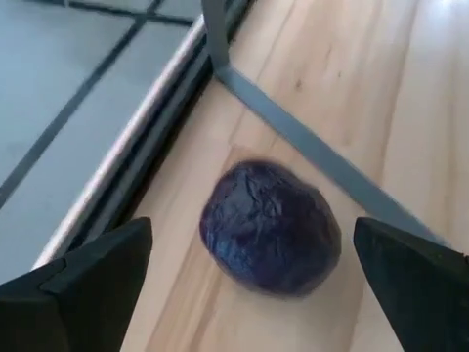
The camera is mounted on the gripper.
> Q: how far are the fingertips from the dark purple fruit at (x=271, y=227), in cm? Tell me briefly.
1.1 cm in a straight line.
